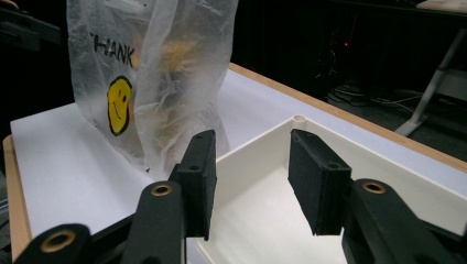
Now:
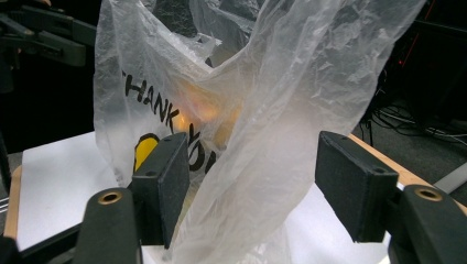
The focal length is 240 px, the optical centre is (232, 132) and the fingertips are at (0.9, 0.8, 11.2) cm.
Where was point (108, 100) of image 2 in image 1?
[82, 58]
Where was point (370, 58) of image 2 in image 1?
out of view
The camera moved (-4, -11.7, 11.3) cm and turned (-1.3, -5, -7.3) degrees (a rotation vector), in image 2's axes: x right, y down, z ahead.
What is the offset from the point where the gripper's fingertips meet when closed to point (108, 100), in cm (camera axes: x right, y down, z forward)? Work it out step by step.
Same point in image 1: (82, 58)
Lens distortion: small
With the camera's turn undone = (82, 58) rotated by (1.3, 5, 7.3) degrees = (119, 39)
Parallax in y = 39 - 100 = -61 px
Pixels from centre = 39 - 132 = -93 px
Depth = (focal length × move down - pixels from centre × move ahead) / parallax = (240 × (-11.7) - (-93) × 11.3) / (-61) = (-2808 - (-1050.9)) / (-61) = -1757.1 / (-61) = 28.8 cm
Right of the camera ≈ -15.0 cm
Down from the camera ≈ -3.9 cm
Offset = (right, down, depth) - fingertips = (-15.0, -3.9, 28.8) - (0.9, 0.8, 11.2) = (-15.9, -4.7, 17.6) cm
Would the fingertips close on that exact spot? no
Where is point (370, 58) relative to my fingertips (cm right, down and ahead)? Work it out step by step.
Same point in image 1: out of view, so can't triangulate
Depth ≈ 13.0 cm
Right of the camera ≈ 7.6 cm
Down from the camera ≈ -4.1 cm
Offset = (right, down, depth) - fingertips = (7.6, -4.1, 13.0) - (0.9, 0.8, 11.2) = (6.7, -4.9, 1.8) cm
Would the fingertips close on that exact spot? no
